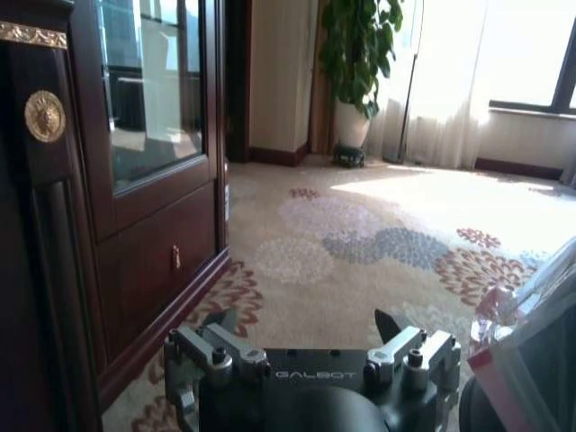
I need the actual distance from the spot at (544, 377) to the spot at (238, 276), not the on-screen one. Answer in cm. That's roughly 99.9 cm.
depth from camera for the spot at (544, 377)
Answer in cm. The camera is 16.4 cm from the spot at (544, 377).
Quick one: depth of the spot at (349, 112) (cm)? Its depth is about 248.9 cm.
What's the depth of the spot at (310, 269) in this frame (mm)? It's 1177 mm away.
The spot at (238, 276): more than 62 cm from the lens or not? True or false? True
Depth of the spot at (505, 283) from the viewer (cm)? Maybe 120.3 cm.
